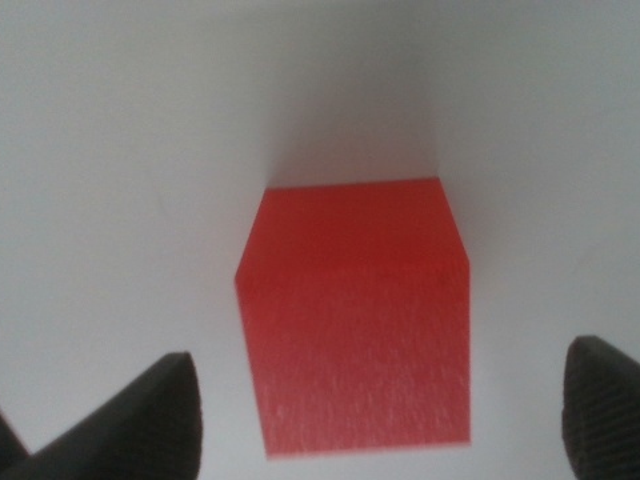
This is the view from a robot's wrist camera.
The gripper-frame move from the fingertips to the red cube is 0.7 cm to the left, 1.1 cm up and 0.9 cm forward.
